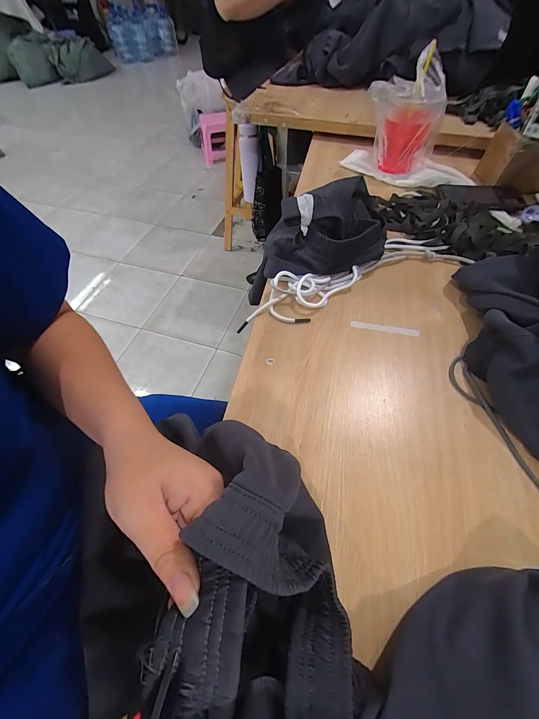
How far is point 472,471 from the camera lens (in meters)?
0.32

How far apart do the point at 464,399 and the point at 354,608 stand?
0.863 ft

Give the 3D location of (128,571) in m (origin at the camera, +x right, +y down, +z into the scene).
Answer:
(-0.134, 0.201, 0.280)

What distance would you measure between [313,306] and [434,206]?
318 mm

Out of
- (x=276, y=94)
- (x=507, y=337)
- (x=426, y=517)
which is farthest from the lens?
(x=276, y=94)

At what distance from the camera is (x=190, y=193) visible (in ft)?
7.22

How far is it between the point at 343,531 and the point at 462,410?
0.21 meters

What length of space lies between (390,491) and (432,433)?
3.45 inches

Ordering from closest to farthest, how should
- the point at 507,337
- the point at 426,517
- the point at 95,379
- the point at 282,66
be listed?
the point at 95,379, the point at 426,517, the point at 507,337, the point at 282,66

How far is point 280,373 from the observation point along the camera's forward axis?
0.40m

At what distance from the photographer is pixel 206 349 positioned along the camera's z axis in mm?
1376

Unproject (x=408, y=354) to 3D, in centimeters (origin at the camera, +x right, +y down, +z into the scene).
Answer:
(19.4, -0.7, 41.2)

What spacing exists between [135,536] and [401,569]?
0.25 metres

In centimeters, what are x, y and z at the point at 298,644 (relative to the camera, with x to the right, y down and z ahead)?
(2.0, 19.5, 20.2)

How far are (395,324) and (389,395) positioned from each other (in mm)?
124

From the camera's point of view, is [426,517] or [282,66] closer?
[426,517]

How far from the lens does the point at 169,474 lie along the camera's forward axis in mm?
181

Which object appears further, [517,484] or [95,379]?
[517,484]

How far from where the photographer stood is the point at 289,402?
1.228 ft

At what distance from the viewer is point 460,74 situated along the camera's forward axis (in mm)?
815

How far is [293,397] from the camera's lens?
0.38 metres

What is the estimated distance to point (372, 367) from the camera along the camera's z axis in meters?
0.40
